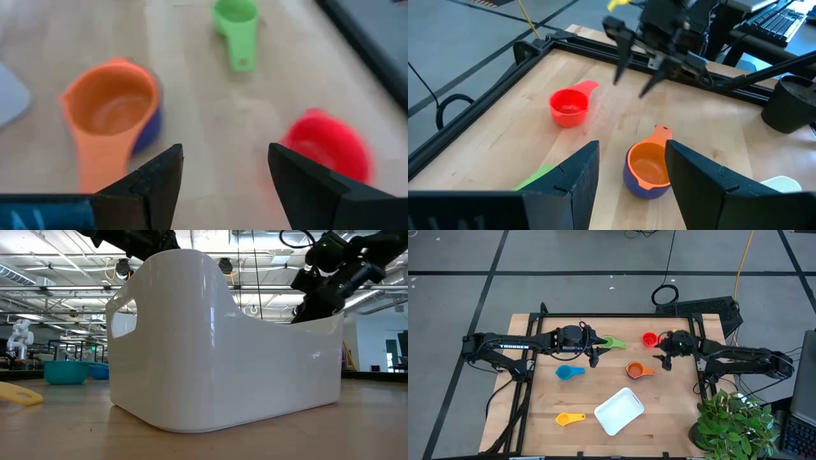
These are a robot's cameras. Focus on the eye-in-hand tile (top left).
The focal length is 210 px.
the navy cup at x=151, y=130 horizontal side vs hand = left
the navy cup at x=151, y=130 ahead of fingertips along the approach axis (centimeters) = 9
